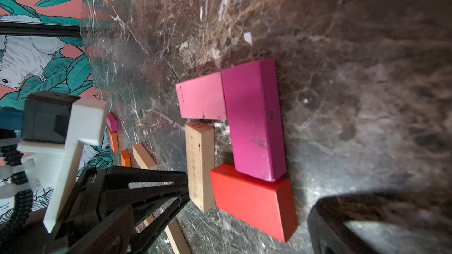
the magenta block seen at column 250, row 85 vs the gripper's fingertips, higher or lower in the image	higher
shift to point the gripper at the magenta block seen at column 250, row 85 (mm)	right 16, then up 58
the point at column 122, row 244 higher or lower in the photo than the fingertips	lower
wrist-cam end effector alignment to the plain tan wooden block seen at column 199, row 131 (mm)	left 17, then up 12
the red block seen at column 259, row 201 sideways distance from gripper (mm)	right 23
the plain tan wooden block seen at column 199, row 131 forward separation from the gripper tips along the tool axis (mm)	60
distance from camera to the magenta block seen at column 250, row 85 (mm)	93
